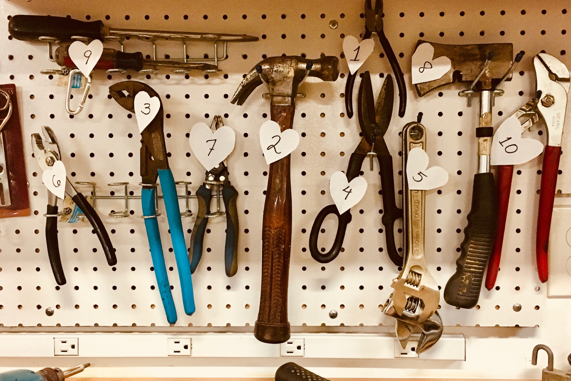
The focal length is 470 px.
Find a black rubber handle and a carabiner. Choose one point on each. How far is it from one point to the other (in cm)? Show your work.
Black rubber handle: pixel (475, 244), depth ≈ 53.7 cm
Carabiner: pixel (69, 93), depth ≈ 55.7 cm
Difference in the image plane ≈ 50.6 cm
Depth difference = 55.7 − 53.7 = 2.0 cm
Straight-line distance = √(difference in the image plane² + depth difference²) = √(50.6² + 2.0²) = 50.6 cm
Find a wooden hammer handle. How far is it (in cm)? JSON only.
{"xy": [276, 244], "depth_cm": 52.6}
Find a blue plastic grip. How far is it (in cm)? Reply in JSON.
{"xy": [177, 239], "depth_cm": 54.5}
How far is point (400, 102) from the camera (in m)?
0.556
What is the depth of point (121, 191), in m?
0.580
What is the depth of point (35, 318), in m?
0.596
